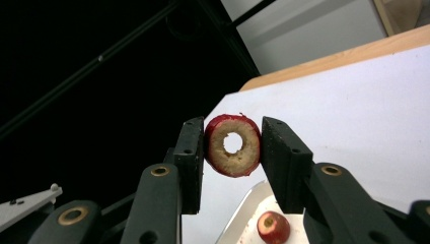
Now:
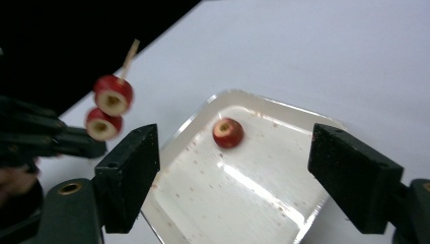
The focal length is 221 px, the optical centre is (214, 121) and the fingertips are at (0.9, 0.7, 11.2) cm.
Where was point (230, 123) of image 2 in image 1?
[273, 217]
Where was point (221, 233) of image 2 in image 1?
out of view
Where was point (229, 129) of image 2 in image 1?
[274, 224]
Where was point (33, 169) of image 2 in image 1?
out of view
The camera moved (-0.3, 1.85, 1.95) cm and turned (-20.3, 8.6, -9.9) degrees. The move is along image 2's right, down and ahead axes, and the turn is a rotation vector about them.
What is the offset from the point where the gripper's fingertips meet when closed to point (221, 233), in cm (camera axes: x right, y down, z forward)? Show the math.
Same point in image 1: out of view, so can't triangulate
Depth by eye: about 16.3 cm
Right of the camera = (x - centre x) * depth / focal length = (221 - 214) * 16.3 / 221 = 0.5 cm
Down from the camera = (y - centre y) * depth / focal length = (233 - 121) * 16.3 / 221 = 8.3 cm
From the fingertips = (right, down, depth) - fingertips = (0.5, 8.3, 16.3) - (0.9, 0.7, 11.2) = (-0.4, 7.6, 5.1) cm
Between the fingers? no
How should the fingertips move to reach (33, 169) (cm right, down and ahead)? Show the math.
Same point in image 1: out of view, so can't triangulate
Depth by eye: about 23.0 cm
Right of the camera: about -19.0 cm
Down from the camera: about 5.0 cm
From the fingertips = (right, down, depth) - fingertips = (-19.0, 5.0, 23.0) - (0.9, 0.7, 11.2) = (-19.9, 4.3, 11.8) cm
Between the fingers? no
